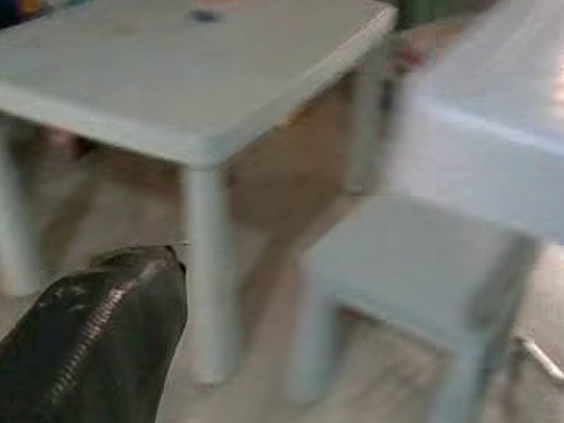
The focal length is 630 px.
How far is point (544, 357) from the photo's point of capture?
1.11 meters

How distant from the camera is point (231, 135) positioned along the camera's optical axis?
2.871 feet

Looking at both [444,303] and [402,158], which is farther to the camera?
[444,303]

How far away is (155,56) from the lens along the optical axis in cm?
104.9

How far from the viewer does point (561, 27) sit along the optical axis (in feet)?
1.27

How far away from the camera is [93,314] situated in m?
0.07

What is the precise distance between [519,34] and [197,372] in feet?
2.67

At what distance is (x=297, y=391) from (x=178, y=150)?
0.43 metres

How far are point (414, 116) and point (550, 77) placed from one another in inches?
3.28

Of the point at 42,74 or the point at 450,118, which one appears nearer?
the point at 450,118

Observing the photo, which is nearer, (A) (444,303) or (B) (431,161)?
(B) (431,161)

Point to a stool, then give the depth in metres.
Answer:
[424,286], 0.877 metres

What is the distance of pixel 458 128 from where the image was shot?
278 millimetres

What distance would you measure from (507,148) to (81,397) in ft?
0.78

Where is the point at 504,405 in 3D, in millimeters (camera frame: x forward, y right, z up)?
(1039, 382, -334)

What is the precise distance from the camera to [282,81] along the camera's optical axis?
3.288ft

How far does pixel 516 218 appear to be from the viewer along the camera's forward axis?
0.899ft

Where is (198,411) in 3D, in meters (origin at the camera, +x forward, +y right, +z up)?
(1.008, -0.131, -0.320)
